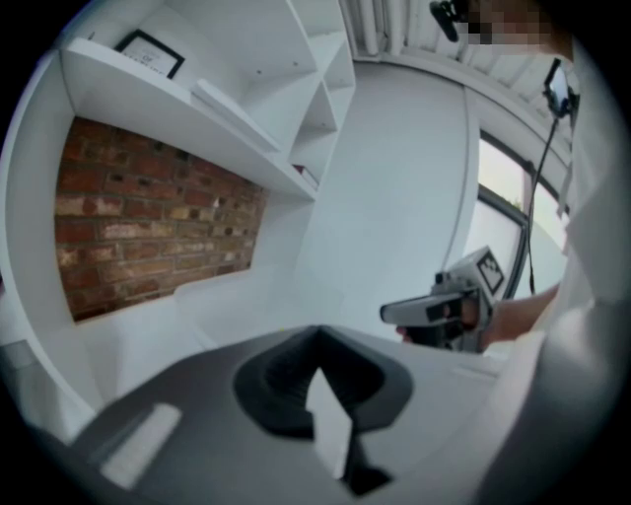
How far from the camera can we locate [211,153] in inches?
10.82

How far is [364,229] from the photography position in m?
0.814

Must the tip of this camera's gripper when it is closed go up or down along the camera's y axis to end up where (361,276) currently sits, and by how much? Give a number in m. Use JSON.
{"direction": "down", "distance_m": 0.077}

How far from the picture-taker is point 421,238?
0.738 meters

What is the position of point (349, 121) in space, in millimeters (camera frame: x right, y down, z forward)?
(219, -863, 762)

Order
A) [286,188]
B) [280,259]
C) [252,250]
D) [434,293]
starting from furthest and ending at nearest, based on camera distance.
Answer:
1. [252,250]
2. [280,259]
3. [286,188]
4. [434,293]

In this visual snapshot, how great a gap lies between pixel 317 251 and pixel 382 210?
1.448ft

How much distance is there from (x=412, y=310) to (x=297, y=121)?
17.41 inches

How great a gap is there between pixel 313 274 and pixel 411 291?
1.999 ft

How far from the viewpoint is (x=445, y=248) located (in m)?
0.707

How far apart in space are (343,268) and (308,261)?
22.2 centimetres

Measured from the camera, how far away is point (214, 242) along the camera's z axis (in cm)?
53.5

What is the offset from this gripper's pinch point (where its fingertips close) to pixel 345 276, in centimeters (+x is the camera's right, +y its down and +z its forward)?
(17.0, 7.9, 75.8)

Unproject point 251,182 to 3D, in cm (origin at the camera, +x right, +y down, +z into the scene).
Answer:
(-28.8, -32.4, 60.3)

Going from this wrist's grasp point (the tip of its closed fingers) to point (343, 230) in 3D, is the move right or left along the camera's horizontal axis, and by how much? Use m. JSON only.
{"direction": "right", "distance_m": 0.153}

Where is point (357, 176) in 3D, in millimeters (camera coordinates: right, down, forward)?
(243, -458, 790)

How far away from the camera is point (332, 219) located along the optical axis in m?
0.853

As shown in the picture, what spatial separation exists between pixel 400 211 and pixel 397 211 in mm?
17

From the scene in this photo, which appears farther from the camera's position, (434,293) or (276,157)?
(276,157)

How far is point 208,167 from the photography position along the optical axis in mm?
393

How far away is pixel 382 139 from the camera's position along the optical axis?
72.7cm

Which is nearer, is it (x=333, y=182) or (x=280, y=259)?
(x=280, y=259)

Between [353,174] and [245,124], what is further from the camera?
[353,174]

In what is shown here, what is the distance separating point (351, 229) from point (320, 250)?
21.8cm

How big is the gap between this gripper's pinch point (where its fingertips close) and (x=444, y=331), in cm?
19.1

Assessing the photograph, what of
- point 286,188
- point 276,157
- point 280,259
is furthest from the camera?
point 280,259

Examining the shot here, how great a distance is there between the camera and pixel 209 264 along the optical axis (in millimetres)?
543
